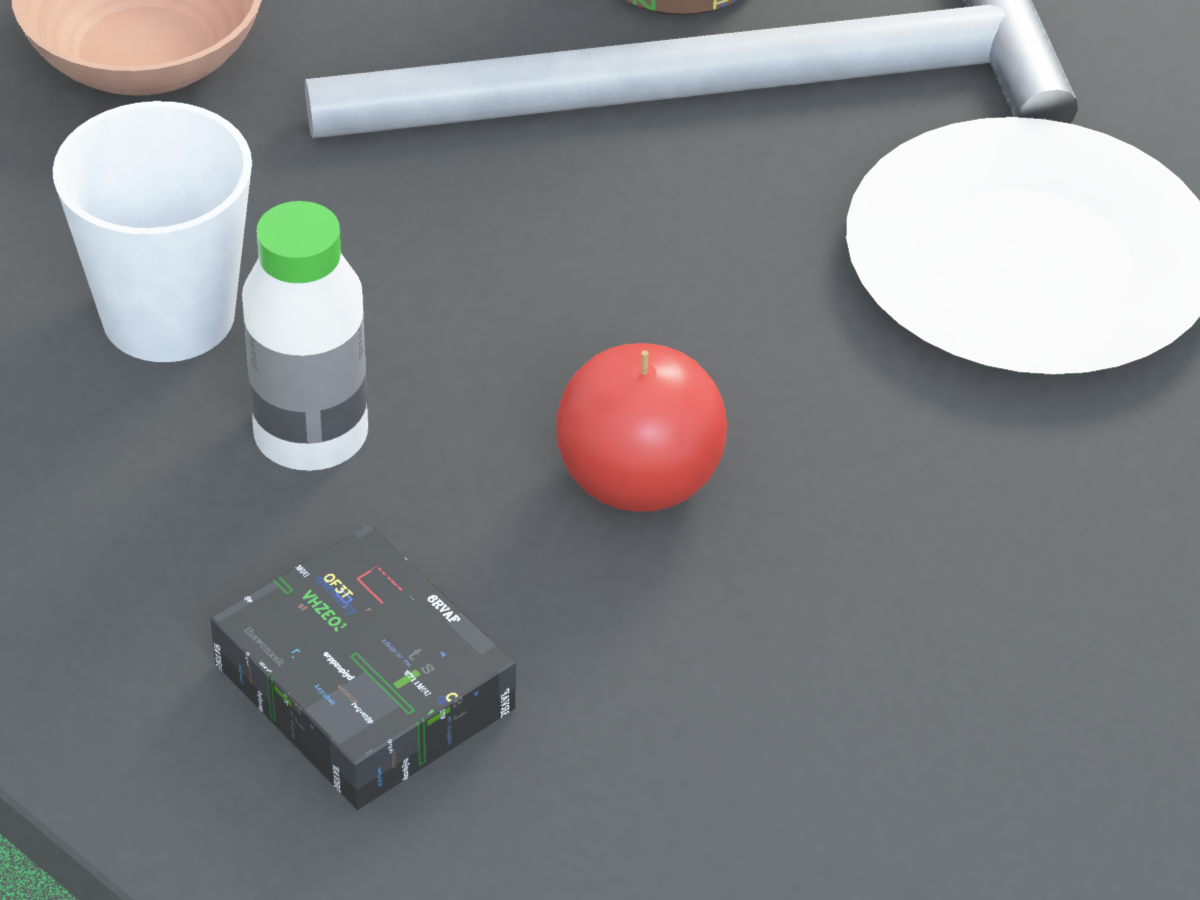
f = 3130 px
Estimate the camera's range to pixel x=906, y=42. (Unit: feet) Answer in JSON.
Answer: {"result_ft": 4.4}
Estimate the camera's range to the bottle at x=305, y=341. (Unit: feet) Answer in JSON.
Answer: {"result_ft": 3.8}
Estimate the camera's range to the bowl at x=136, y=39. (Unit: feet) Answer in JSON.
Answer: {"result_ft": 4.5}
